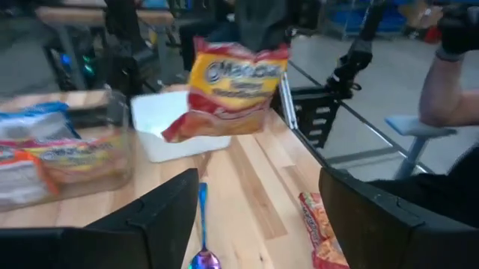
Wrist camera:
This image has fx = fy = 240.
sideways alignment to the packet at (27, 187) - left by 33.8 cm
depth at the packet at (27, 187) - 36.7 cm
